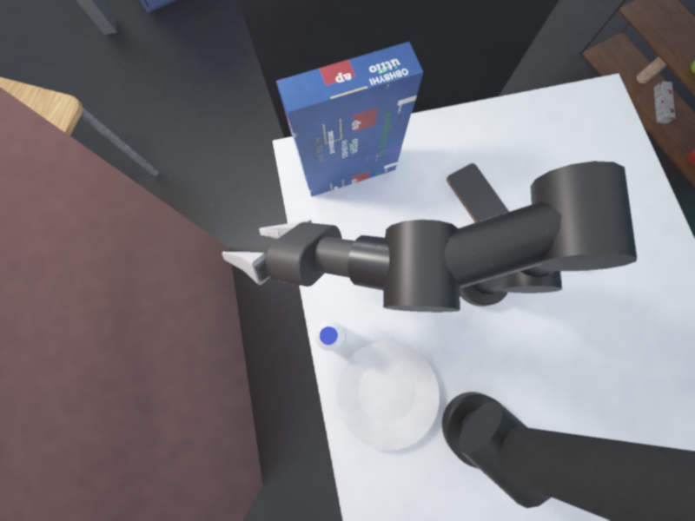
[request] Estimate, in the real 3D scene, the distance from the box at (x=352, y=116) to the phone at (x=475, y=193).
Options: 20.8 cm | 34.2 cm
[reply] 34.2 cm
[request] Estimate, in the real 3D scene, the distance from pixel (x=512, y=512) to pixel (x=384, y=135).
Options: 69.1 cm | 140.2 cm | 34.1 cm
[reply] 69.1 cm
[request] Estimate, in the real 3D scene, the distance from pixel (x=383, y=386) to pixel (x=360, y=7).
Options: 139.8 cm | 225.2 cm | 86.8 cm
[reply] 86.8 cm
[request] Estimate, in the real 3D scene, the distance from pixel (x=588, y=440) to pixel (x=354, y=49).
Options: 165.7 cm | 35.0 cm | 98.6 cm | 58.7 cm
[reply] 98.6 cm
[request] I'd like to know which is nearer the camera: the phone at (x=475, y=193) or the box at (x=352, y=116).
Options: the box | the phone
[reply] the box
